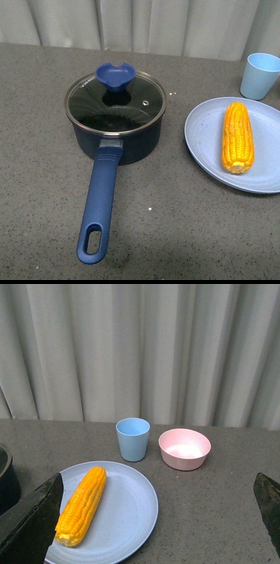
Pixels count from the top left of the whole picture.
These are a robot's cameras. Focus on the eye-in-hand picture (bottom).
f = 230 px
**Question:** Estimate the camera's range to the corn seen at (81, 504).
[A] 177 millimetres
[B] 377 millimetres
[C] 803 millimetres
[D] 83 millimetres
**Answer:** B

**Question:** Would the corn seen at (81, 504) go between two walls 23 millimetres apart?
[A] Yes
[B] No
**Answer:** B

